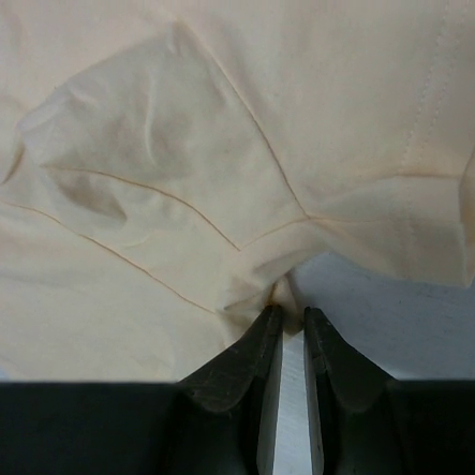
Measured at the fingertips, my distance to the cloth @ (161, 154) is 7 cm.
